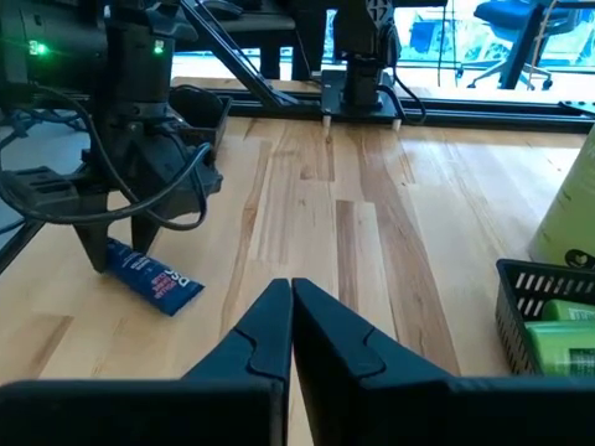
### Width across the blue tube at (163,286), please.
3.2 cm

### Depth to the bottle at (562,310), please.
29.6 cm

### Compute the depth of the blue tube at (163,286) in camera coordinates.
34.0 cm

